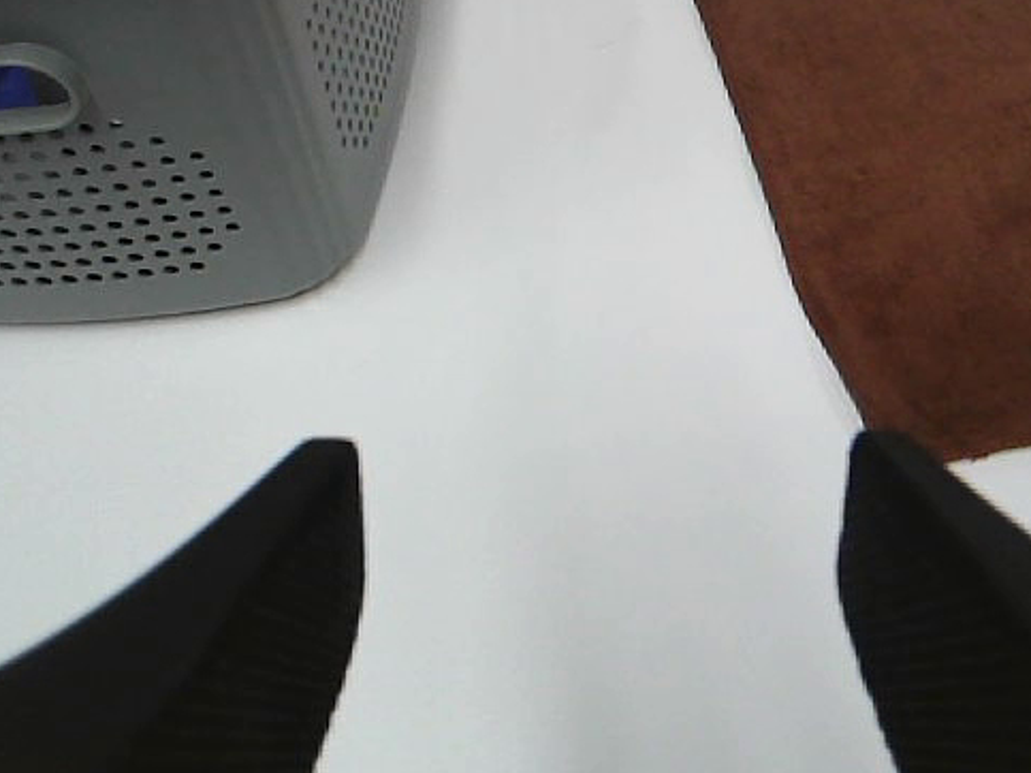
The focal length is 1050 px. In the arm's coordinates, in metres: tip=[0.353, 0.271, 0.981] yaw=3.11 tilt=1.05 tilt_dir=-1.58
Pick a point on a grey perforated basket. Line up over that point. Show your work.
Grey perforated basket: at (225, 41)
Going straight down, the gripper lands: below the picture
Gap right in the picture ≈ -0.126 m
Gap up in the picture ≈ 0.221 m
Picture right, in the arm's axes = (cos(yaw), sin(yaw)) = (cos(3.11), sin(3.11)) = (-1.000, 0.032)
Picture up, in the arm's axes = (-sin(yaw), cos(yaw)) = (-0.032, -1.000)
Move = gap right × picture right + gap up × picture up = -0.126 × (-1.000, 0.032) + 0.221 × (-0.032, -1.000) = (0.119, -0.225) m
Target = tip + move = (0.353, 0.271) + (0.119, -0.225) = (0.472, 0.046) m
Length of the move = √(0.119² + (-0.225)²) = 0.255 m
Already lined up (within 0.02 m)? 0.255 ≥ 0.02, so no
